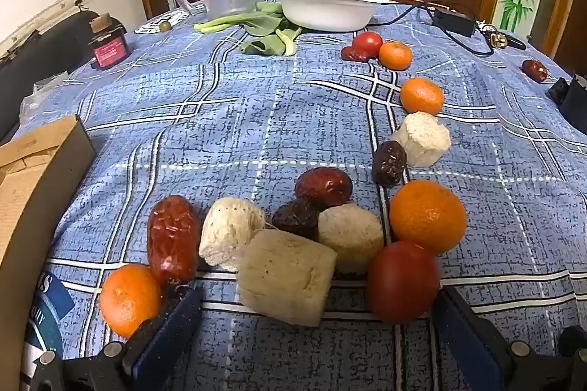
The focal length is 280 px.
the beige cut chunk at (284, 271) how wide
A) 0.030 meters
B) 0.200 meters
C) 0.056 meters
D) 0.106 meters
A
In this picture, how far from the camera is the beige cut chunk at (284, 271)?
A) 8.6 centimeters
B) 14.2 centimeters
A
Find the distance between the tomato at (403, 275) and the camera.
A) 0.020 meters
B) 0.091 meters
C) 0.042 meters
B
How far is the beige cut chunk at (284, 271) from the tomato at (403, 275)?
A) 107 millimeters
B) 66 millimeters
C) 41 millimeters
C
